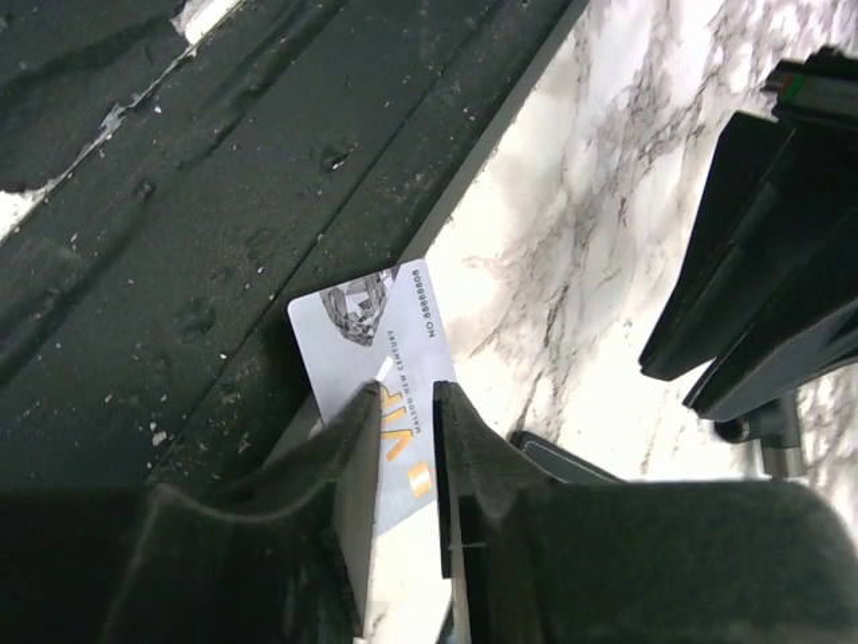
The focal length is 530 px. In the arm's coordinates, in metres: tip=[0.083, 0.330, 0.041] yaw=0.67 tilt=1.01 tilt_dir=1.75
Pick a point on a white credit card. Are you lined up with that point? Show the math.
White credit card: pixel (373, 328)
Going straight down, the gripper lands at: (361, 384)
Offset right in the image ≈ 0.004 m
Offset up in the image ≈ 0.018 m
Image right, in the arm's axes = (cos(yaw), sin(yaw)) = (cos(0.67), sin(0.67)) = (0.784, 0.621)
Image up, in the arm's axes = (-sin(yaw), cos(yaw)) = (-0.621, 0.784)
Move = offset right × image right + offset up × image up = 0.004 × (0.784, 0.621) + 0.018 × (-0.621, 0.784) = (-0.008, 0.017) m
Target = tip + move = (0.083, 0.330) + (-0.008, 0.017) = (0.075, 0.347) m
Length of the move = √((-0.008)² + 0.017²) = 0.019 m
Lined up (within 0.02 m)? 0.019 < 0.02, so yes
